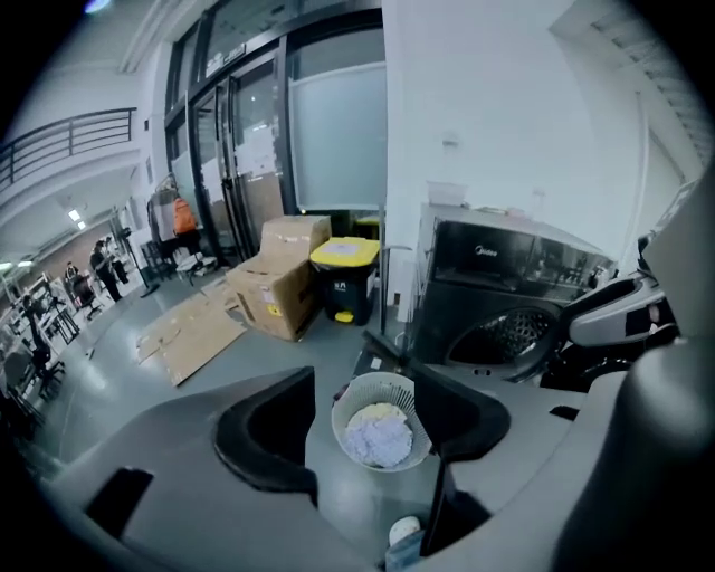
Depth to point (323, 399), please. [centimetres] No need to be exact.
78 centimetres.
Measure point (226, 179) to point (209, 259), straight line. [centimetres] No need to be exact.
135 centimetres.
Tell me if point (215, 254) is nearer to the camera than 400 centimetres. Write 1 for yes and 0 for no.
1
